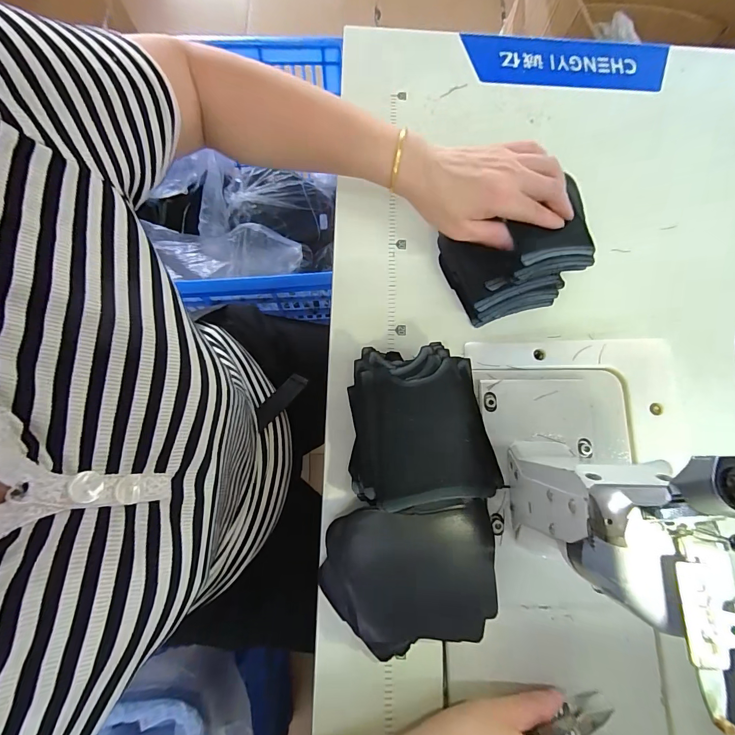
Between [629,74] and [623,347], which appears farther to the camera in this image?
[629,74]

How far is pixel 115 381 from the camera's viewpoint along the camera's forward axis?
20.5 cm

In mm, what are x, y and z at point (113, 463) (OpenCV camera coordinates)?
(-136, 51, 199)

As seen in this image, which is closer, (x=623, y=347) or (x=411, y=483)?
(x=411, y=483)

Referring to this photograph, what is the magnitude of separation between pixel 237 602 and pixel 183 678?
14.0 centimetres

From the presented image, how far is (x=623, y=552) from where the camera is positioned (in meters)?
0.176

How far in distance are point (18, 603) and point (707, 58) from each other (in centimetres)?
85.4

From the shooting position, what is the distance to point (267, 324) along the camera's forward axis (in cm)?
53.1

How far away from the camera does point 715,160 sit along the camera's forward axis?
0.409 metres

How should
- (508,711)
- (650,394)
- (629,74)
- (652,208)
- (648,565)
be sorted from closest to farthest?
(648,565) < (508,711) < (650,394) < (652,208) < (629,74)

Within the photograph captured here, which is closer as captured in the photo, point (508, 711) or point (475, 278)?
point (508, 711)

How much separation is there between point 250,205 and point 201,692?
0.850m

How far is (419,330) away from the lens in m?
0.391

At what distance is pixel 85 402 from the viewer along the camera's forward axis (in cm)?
19.2

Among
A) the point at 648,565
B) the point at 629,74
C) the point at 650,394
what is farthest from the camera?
the point at 629,74

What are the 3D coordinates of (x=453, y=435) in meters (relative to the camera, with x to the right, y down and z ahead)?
(0.074, 0.058, 0.313)

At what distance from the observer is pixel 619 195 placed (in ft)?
1.418

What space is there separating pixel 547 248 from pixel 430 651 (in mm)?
383

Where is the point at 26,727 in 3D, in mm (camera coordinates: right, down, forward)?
(-155, 163, 169)

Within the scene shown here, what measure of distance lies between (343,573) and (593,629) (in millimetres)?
219

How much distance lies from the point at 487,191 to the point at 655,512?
0.851 feet

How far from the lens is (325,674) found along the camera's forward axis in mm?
321

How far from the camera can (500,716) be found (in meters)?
0.280
